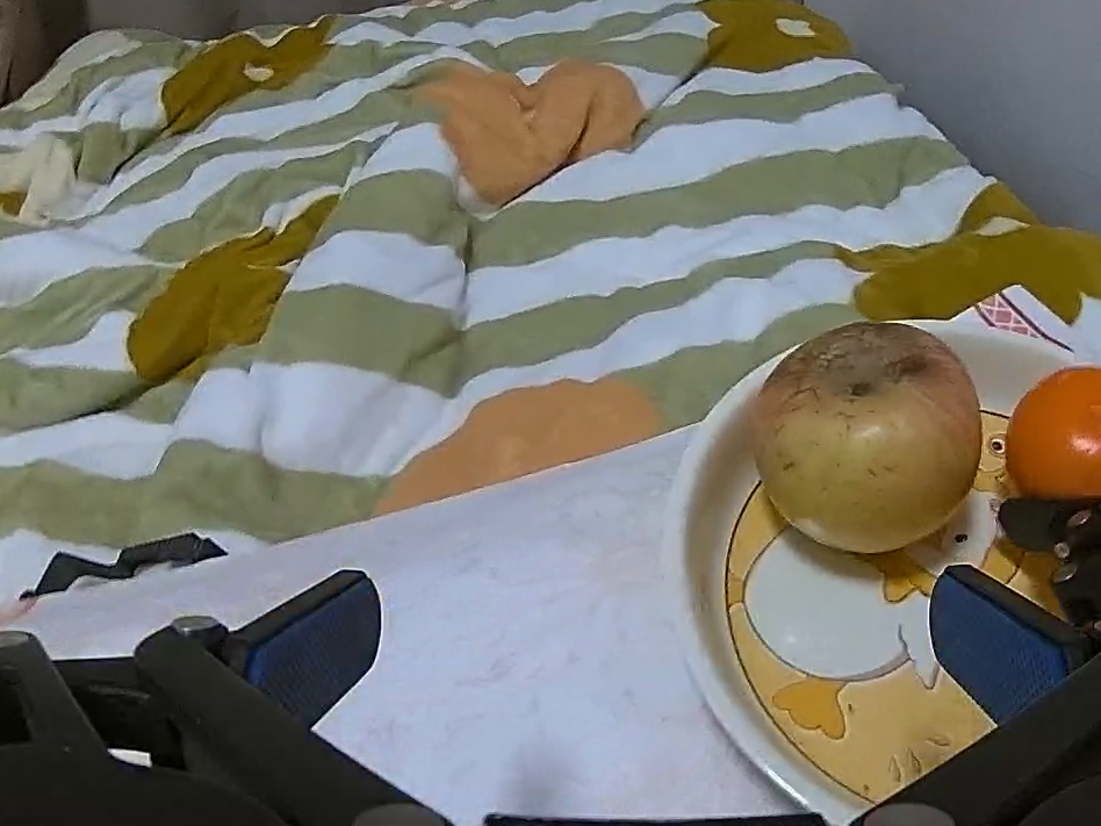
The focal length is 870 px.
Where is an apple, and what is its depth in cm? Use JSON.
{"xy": [872, 438], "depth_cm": 23.7}
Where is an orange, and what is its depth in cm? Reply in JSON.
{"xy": [1093, 438], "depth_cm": 23.9}
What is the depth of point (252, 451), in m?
0.49
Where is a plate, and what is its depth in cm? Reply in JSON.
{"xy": [704, 618], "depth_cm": 23.7}
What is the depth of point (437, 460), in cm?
52.4
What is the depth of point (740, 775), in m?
0.23
